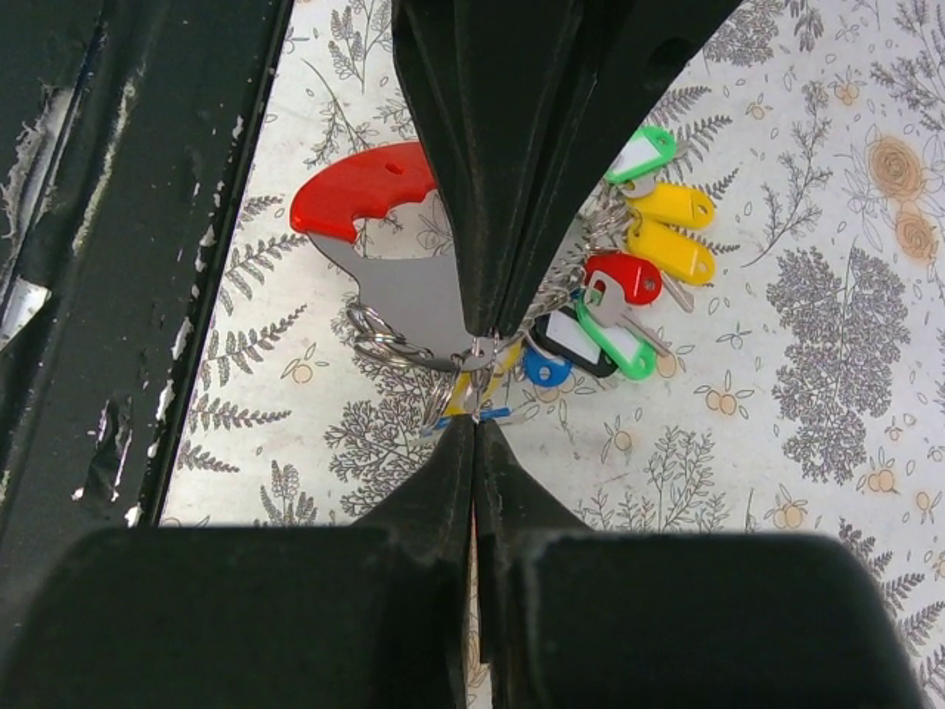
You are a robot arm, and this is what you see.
What displacement of the silver key @ x=609, y=309, in camera-frame left/right, up/down and forward/back, would make it coincide with the yellow tag @ x=681, y=257? In inches, please.
Right 1.5 inches, up 1.0 inches, forward 0.6 inches.
For horizontal centring in the photo, must the green tag @ x=647, y=151 travel left or right?
Left.
in the picture, is the silver key down or up relative to the green tag @ x=647, y=151?
Down.
